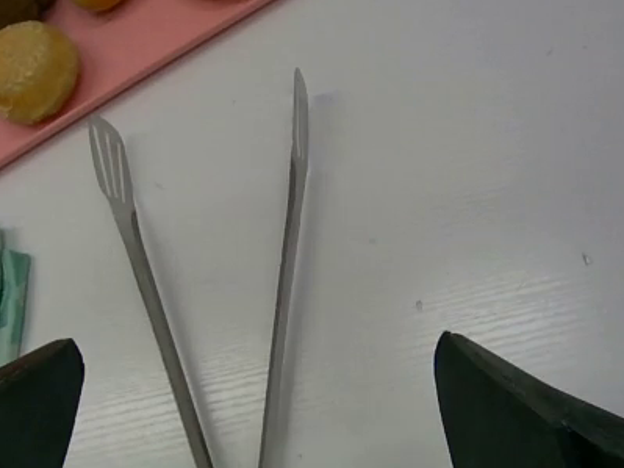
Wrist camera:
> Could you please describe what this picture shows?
A long-handled grey fork and a slim, pointed grey utensil lie on a white surface, with part of a pink tray holding food-like items at the top left, a teal item at the left edge, and dark gripper fingers at the lower corners.
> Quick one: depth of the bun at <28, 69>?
38.4 cm
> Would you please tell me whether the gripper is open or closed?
It is open
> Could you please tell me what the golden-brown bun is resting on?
On the pink tray
